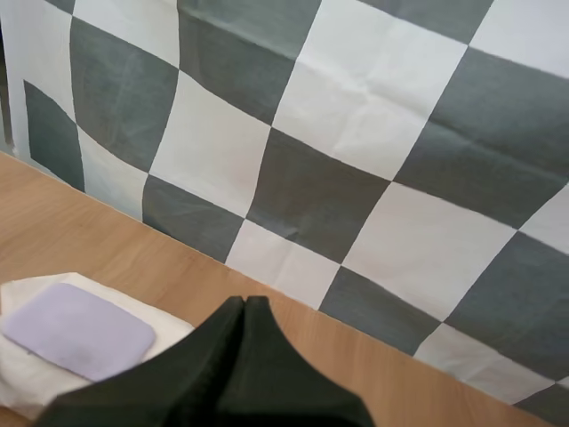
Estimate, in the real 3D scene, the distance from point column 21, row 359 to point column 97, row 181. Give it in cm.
34.5

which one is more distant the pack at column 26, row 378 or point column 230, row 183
point column 230, row 183

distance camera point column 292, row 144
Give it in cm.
41.9

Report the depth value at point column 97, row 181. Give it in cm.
55.2

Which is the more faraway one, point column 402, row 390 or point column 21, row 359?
point column 402, row 390

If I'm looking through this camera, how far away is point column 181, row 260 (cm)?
50.1

